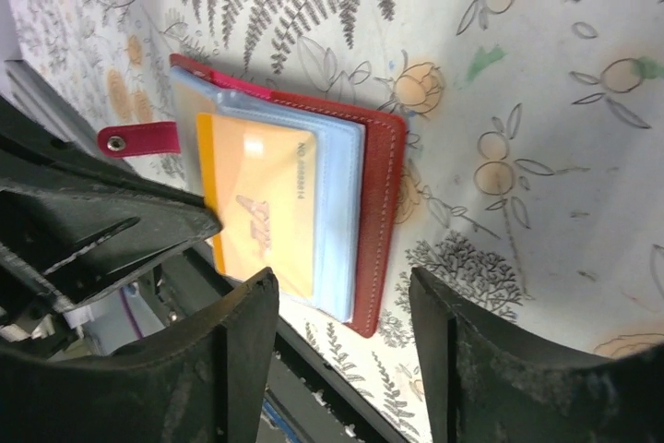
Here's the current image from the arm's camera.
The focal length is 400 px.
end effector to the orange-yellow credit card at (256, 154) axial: 4.7 centimeters
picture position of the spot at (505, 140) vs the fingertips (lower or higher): higher
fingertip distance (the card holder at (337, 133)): 5.2 centimeters
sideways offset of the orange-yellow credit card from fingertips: left 3.6 centimeters
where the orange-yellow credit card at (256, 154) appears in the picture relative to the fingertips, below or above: above
